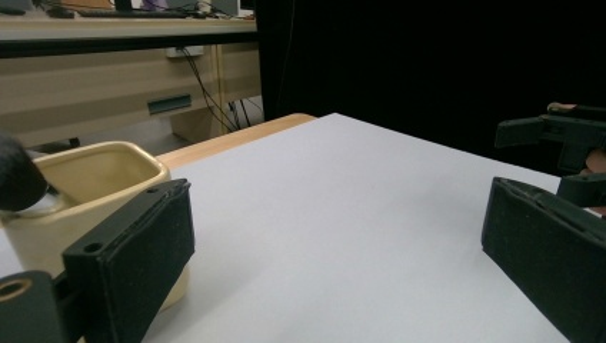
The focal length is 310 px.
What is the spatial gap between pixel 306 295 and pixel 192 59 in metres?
1.469

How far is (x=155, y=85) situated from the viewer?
4.600ft

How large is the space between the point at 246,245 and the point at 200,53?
1402mm

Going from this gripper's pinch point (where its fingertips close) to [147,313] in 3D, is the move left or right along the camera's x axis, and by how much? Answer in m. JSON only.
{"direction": "left", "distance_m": 0.044}

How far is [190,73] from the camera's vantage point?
1.497 m

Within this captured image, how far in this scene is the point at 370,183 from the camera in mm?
415

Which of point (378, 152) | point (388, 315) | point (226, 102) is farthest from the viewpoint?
point (226, 102)

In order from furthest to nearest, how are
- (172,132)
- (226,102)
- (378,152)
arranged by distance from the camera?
1. (172,132)
2. (226,102)
3. (378,152)

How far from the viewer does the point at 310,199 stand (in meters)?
0.378

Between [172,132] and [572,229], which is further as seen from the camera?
[172,132]

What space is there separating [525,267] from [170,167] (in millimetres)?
471

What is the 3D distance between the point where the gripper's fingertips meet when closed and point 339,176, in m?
0.319

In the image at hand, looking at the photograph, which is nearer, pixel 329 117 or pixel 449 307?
pixel 449 307

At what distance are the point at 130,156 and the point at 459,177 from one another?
40.8 centimetres

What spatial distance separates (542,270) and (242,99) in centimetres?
181.4

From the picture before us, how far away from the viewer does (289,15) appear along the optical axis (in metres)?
1.331

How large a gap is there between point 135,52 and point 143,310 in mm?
1488

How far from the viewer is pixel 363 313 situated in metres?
0.239

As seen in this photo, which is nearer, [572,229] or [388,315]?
[572,229]

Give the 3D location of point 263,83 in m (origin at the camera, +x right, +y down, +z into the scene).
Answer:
(-0.188, -0.415, 1.463)

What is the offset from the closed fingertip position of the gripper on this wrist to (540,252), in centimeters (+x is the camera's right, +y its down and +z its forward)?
(4.5, 1.1, -4.2)

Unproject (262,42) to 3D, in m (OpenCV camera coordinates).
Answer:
(-0.182, -0.571, 1.366)

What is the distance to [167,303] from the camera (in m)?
0.232

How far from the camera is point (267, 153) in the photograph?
19.13 inches

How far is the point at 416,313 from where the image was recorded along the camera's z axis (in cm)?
24.1

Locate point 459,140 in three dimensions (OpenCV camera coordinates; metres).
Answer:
(0.515, -0.102, 1.021)

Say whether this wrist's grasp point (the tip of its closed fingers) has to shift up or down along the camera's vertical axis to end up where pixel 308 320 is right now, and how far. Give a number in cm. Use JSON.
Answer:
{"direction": "down", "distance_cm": 10.5}
